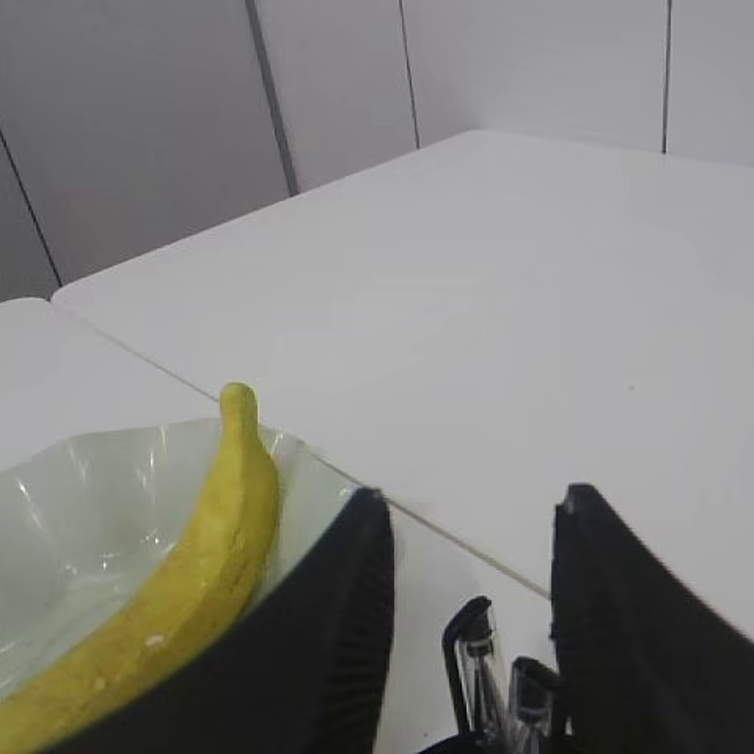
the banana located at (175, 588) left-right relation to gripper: Left
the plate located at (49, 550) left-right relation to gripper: Left
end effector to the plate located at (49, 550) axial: 20.7 centimetres
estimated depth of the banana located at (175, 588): 33.2 centimetres
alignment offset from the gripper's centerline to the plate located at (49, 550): Left: 19.9 centimetres / down: 17.2 centimetres
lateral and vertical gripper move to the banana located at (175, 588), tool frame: Left: 12.2 centimetres / down: 15.8 centimetres
